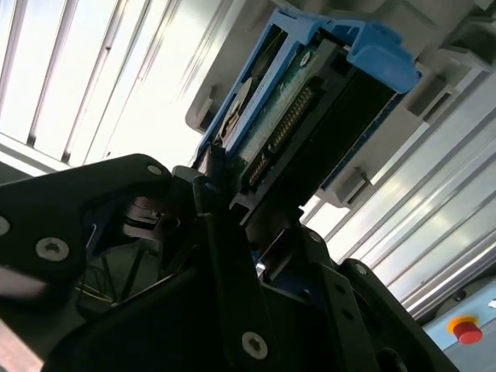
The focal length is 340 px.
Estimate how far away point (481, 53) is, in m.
0.279
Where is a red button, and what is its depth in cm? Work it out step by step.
Location: (466, 331)
Edges: (459, 341), (475, 325)
Size in pixels = sqrt((475 - 459)^2 + (341 - 325)^2) = 23 px
True size: about 2.8 cm
Depth = focal length * true size / size in pixels = 340 * 2.8 / 23 = 41.4 cm
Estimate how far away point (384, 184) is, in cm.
38.2
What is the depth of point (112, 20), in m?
0.306
